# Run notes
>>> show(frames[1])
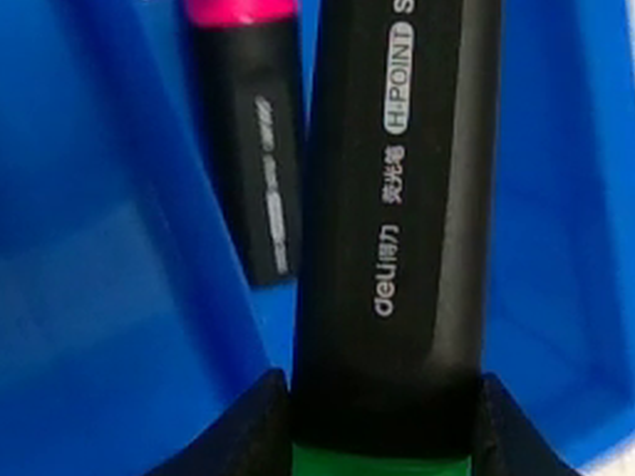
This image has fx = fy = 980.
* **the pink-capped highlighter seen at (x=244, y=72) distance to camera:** 24.0 centimeters
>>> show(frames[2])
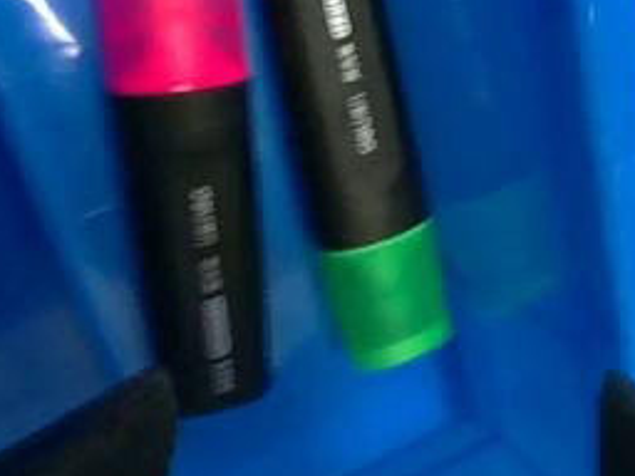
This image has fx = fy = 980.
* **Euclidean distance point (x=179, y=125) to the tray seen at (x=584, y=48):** 8.1 centimeters
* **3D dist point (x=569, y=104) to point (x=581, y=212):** 2.0 centimeters
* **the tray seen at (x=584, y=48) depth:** 14.7 centimeters
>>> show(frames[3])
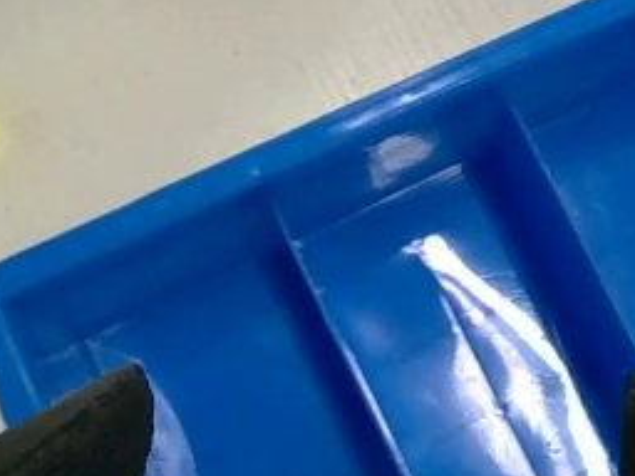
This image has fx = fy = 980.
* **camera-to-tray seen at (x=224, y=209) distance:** 29.4 centimeters
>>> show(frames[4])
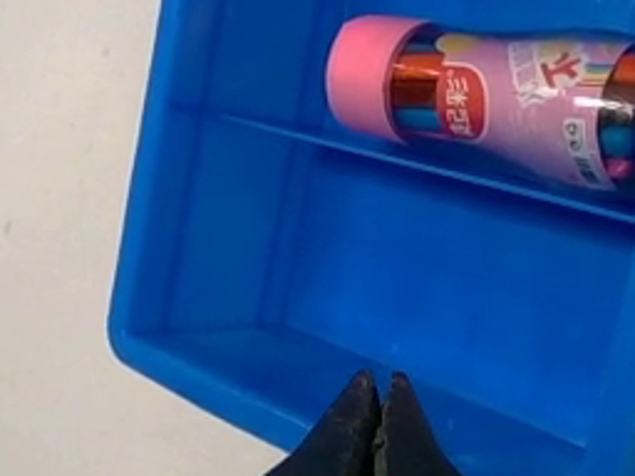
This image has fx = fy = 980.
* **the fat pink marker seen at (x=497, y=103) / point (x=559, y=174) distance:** 2.9 centimeters
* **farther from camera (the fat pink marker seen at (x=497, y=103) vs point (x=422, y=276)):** point (x=422, y=276)
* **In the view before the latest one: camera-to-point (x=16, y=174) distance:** 38.0 centimeters
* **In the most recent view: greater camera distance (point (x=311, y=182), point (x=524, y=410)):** point (x=311, y=182)
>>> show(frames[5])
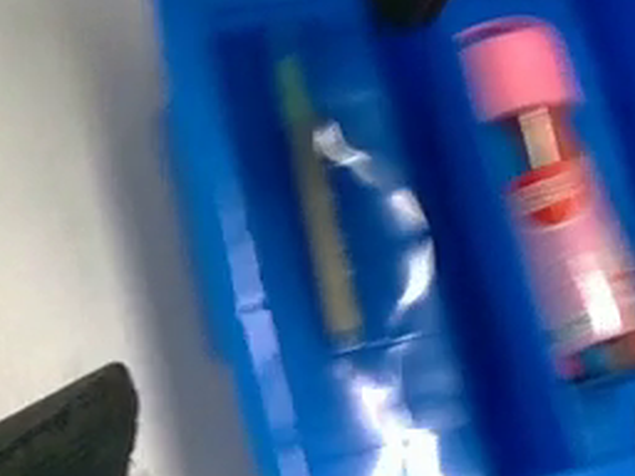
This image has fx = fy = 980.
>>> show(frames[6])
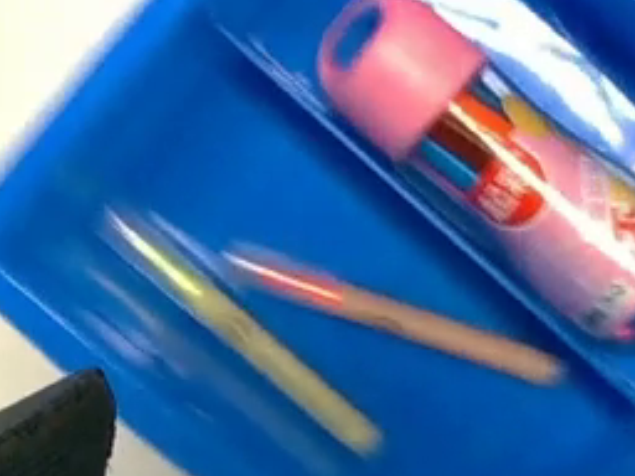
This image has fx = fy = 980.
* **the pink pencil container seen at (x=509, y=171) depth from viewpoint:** 28.1 centimeters
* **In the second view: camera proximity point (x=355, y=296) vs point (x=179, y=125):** point (x=179, y=125)
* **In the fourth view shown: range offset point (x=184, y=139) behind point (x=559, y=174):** 6.0 centimeters
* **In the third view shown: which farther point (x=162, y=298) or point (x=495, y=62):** point (x=162, y=298)
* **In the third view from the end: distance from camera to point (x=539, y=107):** 28.2 centimeters
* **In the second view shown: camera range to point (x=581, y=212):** 16.5 centimeters
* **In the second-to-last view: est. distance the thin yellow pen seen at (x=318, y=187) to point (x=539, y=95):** 8.2 centimeters
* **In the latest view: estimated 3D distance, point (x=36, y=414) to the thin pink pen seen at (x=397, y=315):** 20.7 centimeters
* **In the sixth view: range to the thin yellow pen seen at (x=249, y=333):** 32.8 centimeters
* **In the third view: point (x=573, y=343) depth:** 34.6 centimeters
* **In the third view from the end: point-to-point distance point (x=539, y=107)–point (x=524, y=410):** 11.1 centimeters
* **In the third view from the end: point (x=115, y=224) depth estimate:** 49.8 centimeters
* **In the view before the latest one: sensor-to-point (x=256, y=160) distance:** 34.5 centimeters
